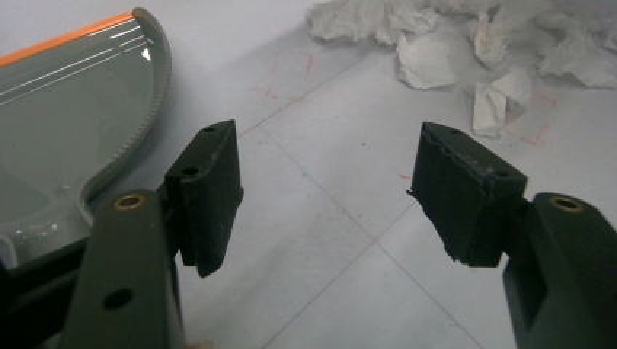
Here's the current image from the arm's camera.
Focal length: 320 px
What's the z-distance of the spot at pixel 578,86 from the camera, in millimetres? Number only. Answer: 209
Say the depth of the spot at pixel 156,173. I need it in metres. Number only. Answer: 0.165
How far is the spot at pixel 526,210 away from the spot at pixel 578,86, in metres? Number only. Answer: 0.197
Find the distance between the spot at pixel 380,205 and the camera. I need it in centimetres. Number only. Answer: 16.3
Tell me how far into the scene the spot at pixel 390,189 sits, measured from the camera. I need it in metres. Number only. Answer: 0.168
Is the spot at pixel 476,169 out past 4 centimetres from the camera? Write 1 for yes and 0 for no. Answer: 1
